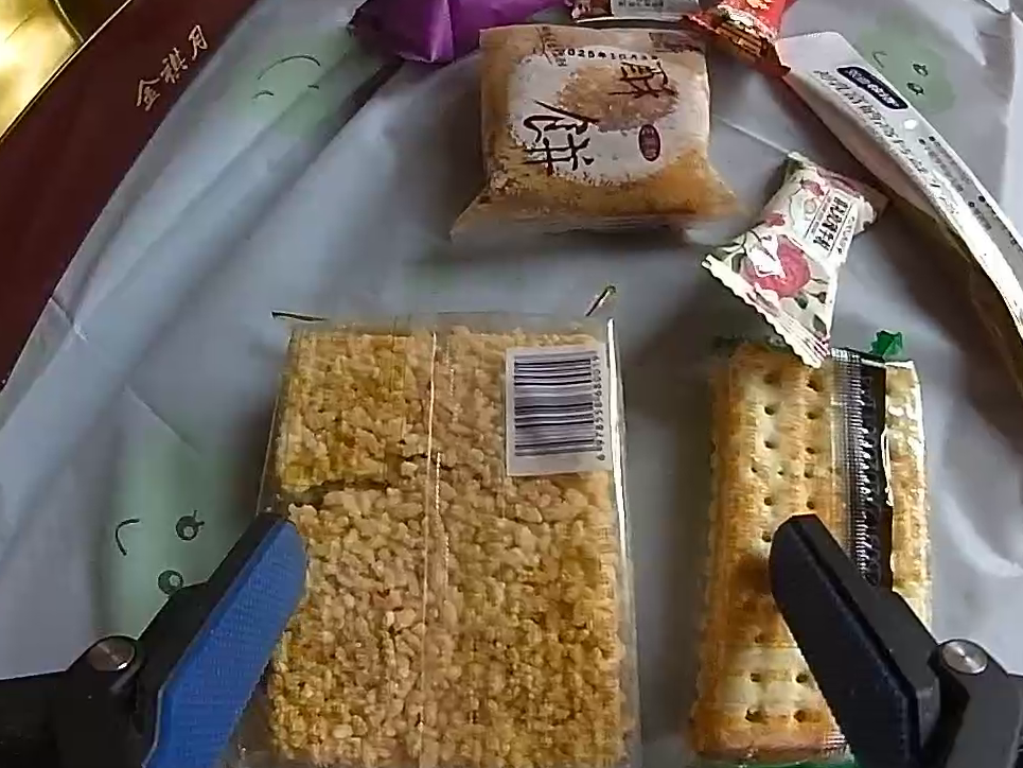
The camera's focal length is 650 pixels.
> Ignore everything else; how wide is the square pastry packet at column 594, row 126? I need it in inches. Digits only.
2.4
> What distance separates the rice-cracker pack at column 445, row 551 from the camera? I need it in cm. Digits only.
11.5
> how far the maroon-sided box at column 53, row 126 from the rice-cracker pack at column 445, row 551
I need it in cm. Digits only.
18.0
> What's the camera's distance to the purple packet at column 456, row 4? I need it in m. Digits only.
0.196
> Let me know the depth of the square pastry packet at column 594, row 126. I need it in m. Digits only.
0.160
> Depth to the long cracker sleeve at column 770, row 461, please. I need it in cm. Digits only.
12.5
